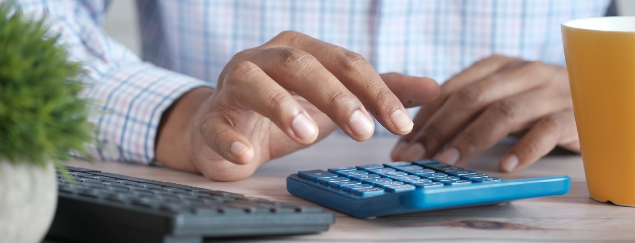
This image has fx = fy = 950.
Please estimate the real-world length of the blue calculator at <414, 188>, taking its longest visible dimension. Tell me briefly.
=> The real-world length of the blue calculator at <414, 188> comes to approximately 6.1 inches.
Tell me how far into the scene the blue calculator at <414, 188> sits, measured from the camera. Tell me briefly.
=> From the lens, the blue calculator at <414, 188> is about 20.9 inches away.
